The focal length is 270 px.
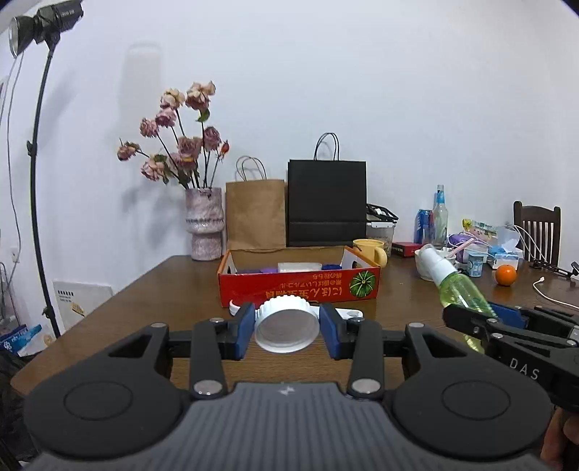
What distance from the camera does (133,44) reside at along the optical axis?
0.810 m

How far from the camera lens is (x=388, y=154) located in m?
0.935

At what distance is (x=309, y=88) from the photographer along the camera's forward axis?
2.903 feet

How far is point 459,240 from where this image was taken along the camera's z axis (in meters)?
0.756

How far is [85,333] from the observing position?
36.2 cm

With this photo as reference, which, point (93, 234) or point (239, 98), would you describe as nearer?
point (239, 98)

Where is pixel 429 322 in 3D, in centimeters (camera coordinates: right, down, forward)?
(25.8, 14.8, 43.0)

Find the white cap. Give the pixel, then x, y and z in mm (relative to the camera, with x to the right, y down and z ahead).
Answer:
[287,328], at (-1, 50, 150)

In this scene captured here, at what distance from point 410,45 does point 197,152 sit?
0.987 meters

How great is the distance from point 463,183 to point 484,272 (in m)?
0.463

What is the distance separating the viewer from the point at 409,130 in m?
0.916

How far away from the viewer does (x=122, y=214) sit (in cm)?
95.5

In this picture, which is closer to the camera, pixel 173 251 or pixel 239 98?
pixel 239 98

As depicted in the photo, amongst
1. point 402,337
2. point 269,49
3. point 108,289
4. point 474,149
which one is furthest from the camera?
point 108,289

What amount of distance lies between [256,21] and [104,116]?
2.474 feet

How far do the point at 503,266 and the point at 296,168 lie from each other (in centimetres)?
69.5

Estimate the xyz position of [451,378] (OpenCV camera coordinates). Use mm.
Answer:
(43, 36, 55)

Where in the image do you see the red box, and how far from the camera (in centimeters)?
(299,287), 52.1 centimeters

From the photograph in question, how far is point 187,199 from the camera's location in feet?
2.773

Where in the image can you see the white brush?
(347, 313)
